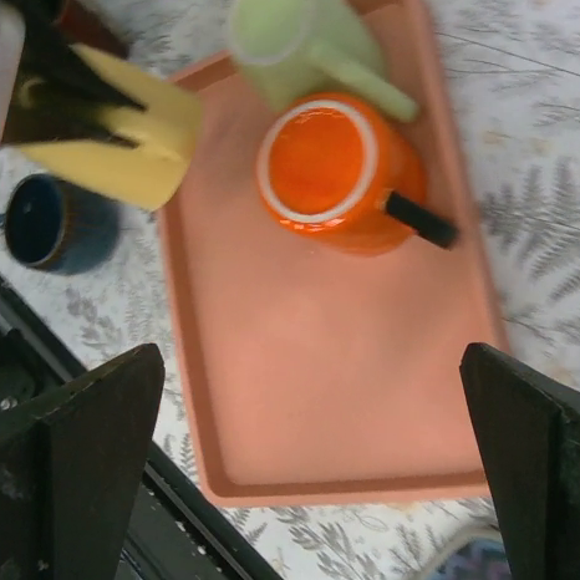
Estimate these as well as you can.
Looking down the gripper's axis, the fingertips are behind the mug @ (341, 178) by 0.154 metres.
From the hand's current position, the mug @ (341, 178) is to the right.
